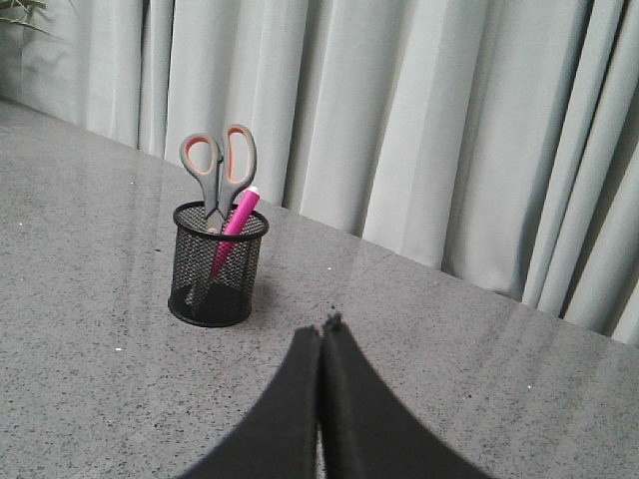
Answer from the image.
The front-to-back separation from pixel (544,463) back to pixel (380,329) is 14 centimeters.
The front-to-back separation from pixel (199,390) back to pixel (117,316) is 7 centimeters.
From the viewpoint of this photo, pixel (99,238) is 59 centimeters away.
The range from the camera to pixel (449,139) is 66 centimeters.
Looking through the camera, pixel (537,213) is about 64 centimeters away.
